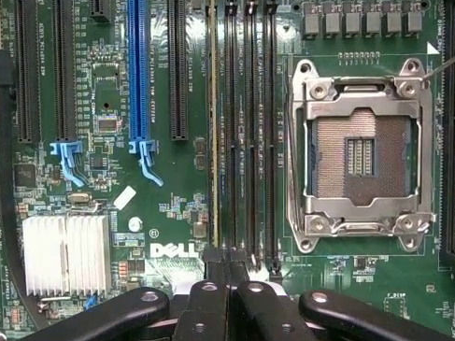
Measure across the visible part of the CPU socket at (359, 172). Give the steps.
True span ≈ 8.3 cm
Endpoints: (358, 77), (361, 235)
Apparent span = √((361 − 358)² + (235 − 77)²) = 158 px
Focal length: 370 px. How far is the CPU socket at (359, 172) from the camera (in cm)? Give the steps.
Distance = focal length × true span / apparent span = 370 × 8.3 / 158 = 19.4 cm
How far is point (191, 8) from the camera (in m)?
0.196
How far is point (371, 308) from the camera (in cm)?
9.6
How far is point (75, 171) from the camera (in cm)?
20.3
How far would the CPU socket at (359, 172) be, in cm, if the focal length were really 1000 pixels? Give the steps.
Distance = focal length × true span / apparent span = 1000 × 8.3 / 158 = 52.5 cm
